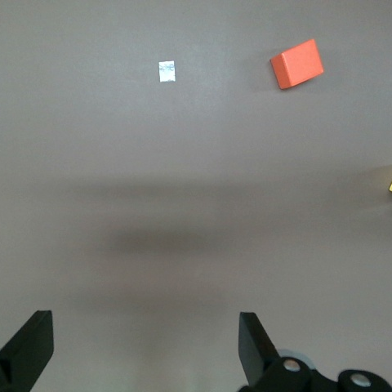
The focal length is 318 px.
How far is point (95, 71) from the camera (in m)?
0.490
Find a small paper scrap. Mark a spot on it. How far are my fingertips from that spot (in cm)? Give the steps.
Where the fingertips would meet: at (146, 319), depth ≈ 16.4 cm
Small paper scrap: at (167, 73), depth ≈ 49.1 cm
Forward = object depth − fingertip depth = 49.1 − 16.4 = 32.7 cm
Right of the fingertips ≈ 1.2 cm
Down from the fingertips ≈ -25.9 cm
Straight-line distance = √(forward² + right² + down²) = √(32.7² + 1.2² + (-25.9)²) = 41.7 cm
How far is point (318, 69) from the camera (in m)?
0.448
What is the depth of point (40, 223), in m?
0.554
